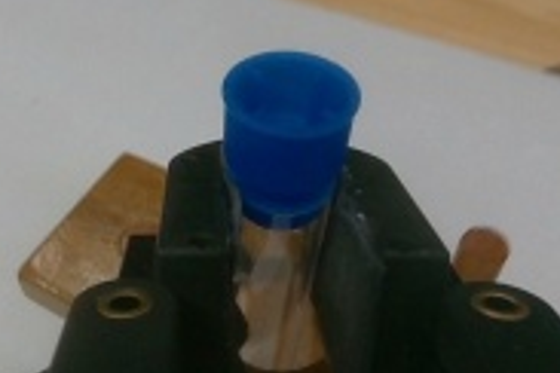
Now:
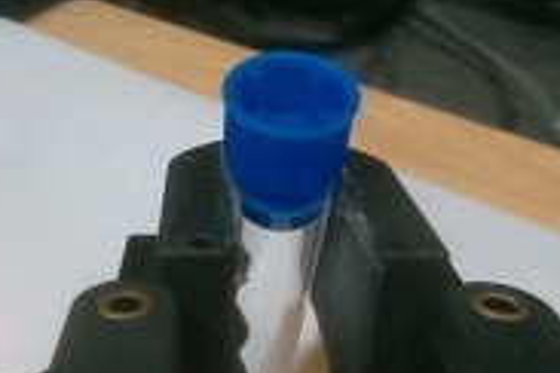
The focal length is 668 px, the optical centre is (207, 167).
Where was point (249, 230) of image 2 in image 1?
moved
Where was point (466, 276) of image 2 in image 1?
hidden
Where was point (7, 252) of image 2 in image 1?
out of view
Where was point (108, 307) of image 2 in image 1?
on the gripper
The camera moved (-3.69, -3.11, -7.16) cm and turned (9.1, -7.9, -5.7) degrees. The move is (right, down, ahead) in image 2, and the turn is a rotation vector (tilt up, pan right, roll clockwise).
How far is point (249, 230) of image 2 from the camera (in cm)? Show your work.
Same point in image 1: it moved, so can't triangulate
Estimated depth ~ 8.8 cm
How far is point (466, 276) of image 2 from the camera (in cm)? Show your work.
Same point in image 1: hidden, so can't triangulate
Estimated depth ~ 33.1 cm
